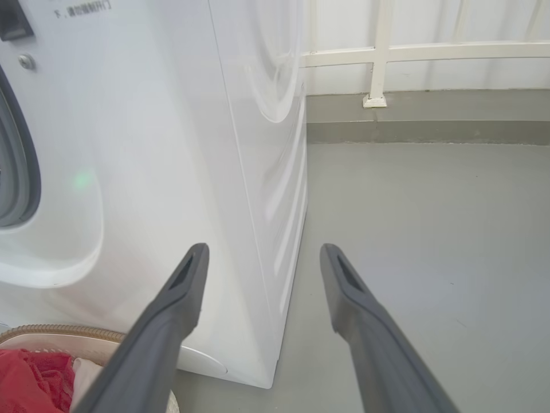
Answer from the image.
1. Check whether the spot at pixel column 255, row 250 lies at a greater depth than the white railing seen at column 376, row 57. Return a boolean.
False
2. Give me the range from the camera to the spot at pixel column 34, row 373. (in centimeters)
Around 28.3 cm.
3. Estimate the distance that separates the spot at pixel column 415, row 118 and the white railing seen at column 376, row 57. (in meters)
Around 0.200 m.
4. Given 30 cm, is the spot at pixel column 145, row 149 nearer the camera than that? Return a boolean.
True
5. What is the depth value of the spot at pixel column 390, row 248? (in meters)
Around 0.553 m.
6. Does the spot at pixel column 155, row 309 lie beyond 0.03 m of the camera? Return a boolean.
True
